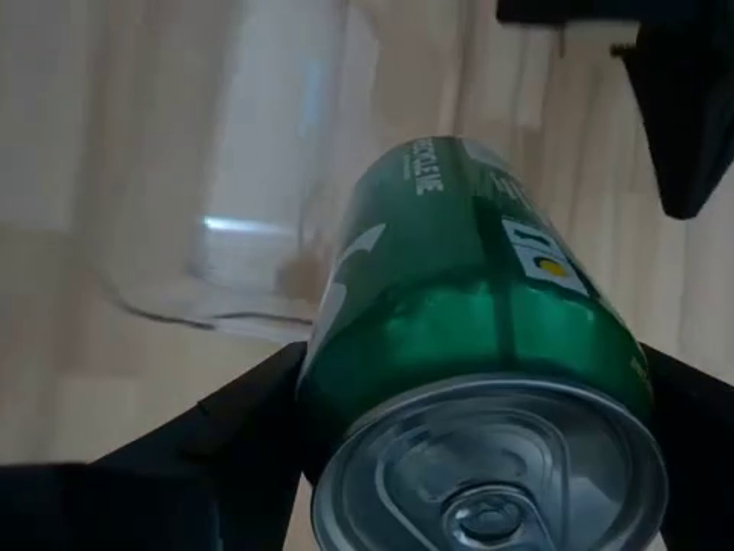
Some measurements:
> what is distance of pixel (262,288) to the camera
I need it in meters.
About 0.301 m.
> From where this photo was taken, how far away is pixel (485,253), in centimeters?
About 8.1 cm.
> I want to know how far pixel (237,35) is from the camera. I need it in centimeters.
About 30.2 cm.
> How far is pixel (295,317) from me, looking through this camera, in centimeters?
About 30.4 cm.
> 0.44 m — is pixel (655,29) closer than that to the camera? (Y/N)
Y.
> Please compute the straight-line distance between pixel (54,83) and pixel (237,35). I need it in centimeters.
About 10.4 cm.
